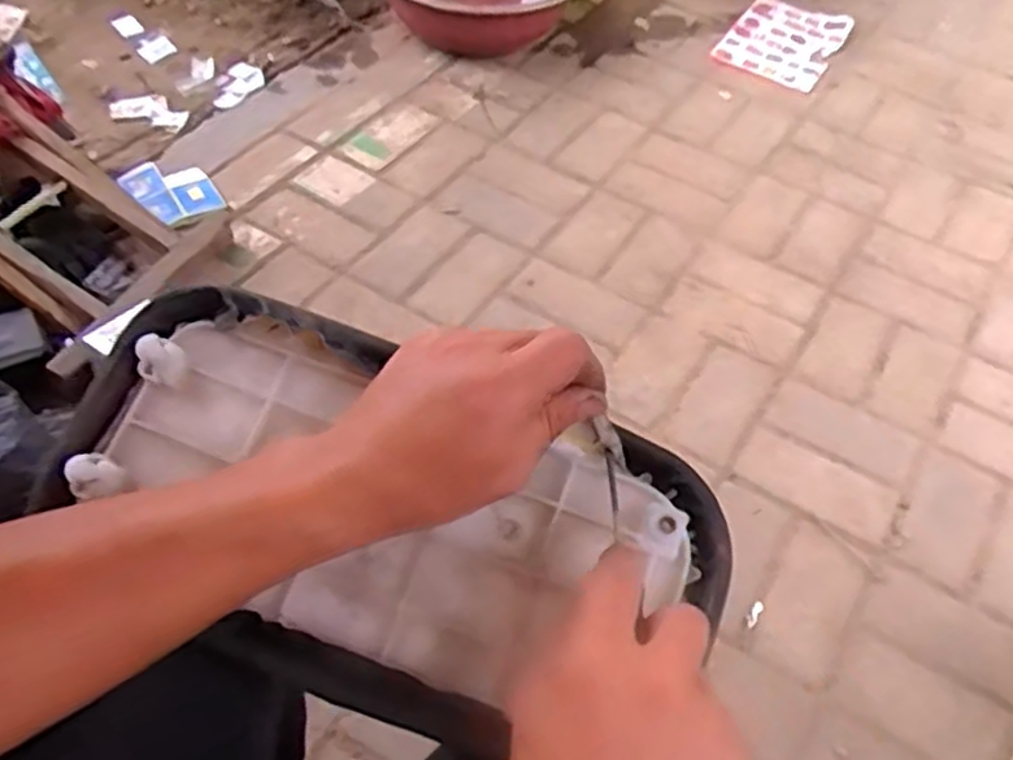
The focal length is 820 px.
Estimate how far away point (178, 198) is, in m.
1.231
